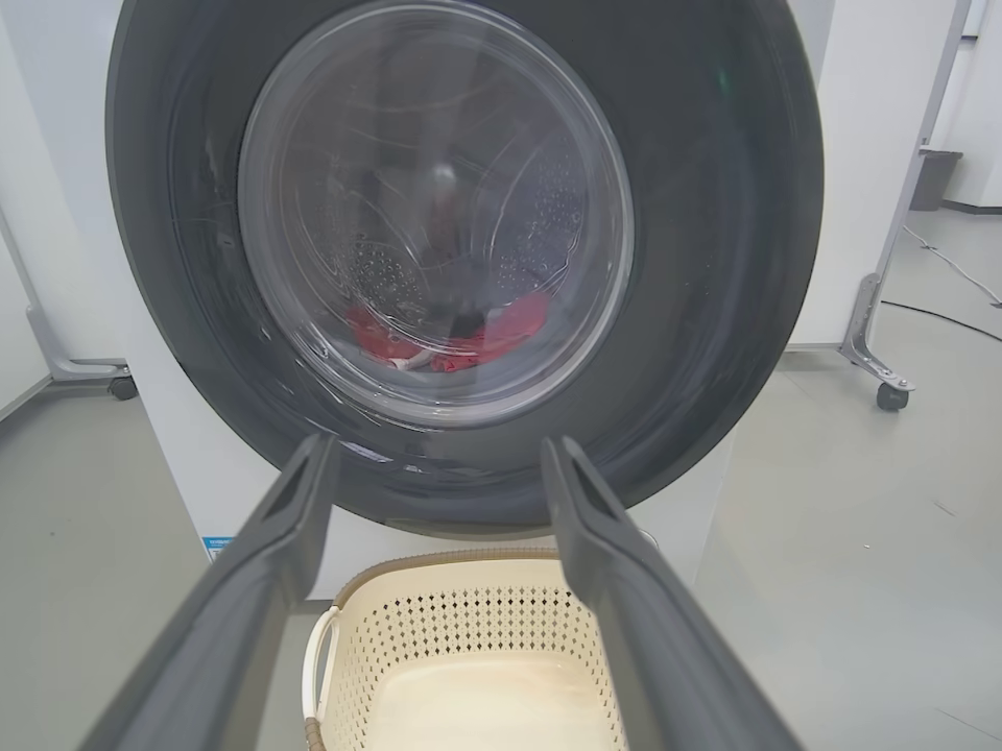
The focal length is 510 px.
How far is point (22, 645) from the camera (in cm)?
62.2
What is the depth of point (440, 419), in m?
0.473
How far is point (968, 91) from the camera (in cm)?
220.7
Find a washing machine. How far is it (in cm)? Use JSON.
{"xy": [460, 204], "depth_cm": 45.4}
